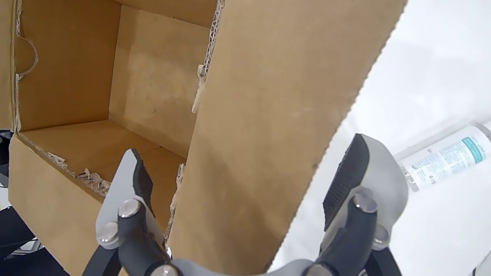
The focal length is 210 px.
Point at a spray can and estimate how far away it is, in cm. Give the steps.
Position in the image: (472, 144)
Endpoints: (457, 131), (474, 164)
Apparent size = sqrt((474 - 457)**2 + (164 - 131)**2) = 37 px
Real size ~ 3.9 cm
Depth = focal length * real size / apparent size = 210 * 3.9 / 37 = 22.1 cm
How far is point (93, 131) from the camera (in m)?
0.37
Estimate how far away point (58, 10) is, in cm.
29.2
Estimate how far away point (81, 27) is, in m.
0.33
